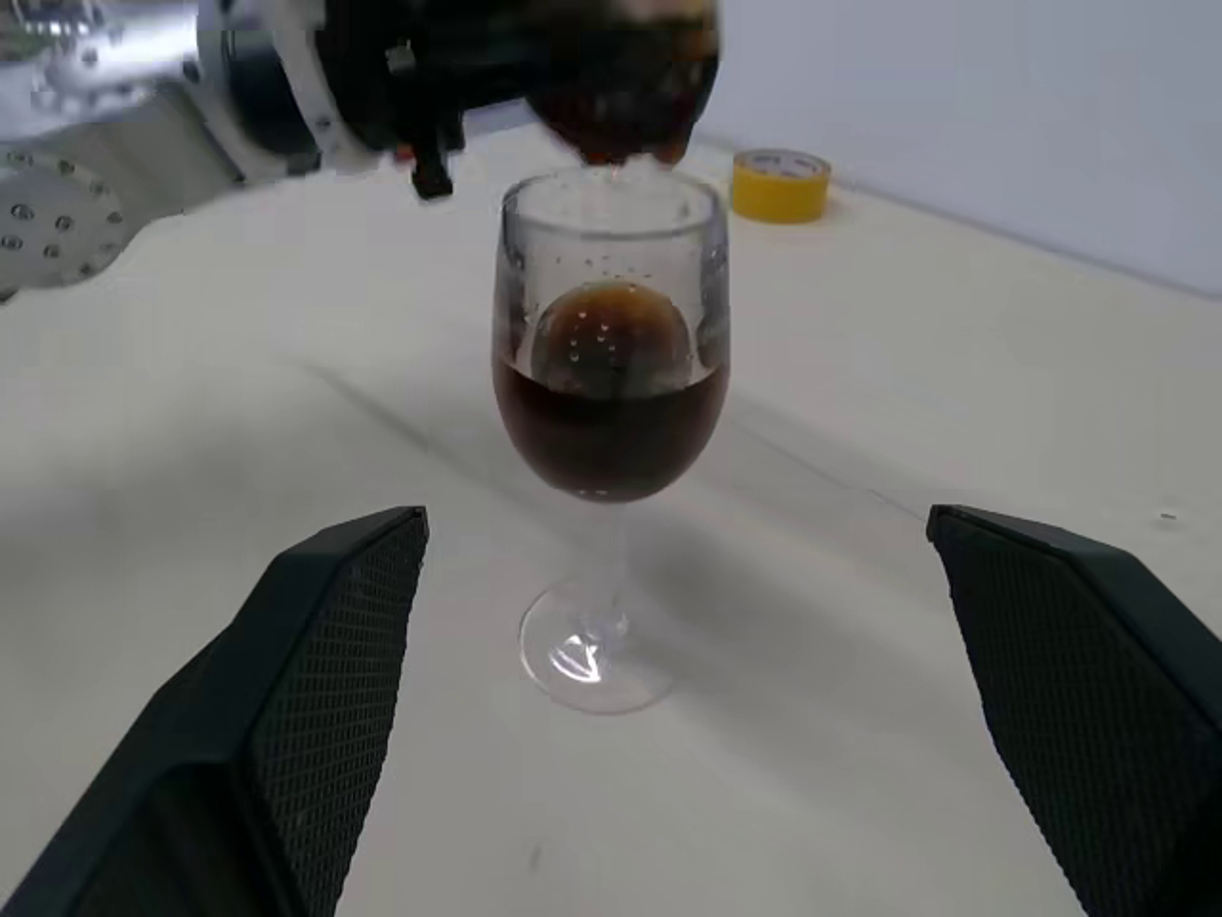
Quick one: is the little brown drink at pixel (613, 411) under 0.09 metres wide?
Yes.
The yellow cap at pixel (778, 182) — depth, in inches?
About 25.5 inches.
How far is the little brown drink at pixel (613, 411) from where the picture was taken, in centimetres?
About 20.3 centimetres.
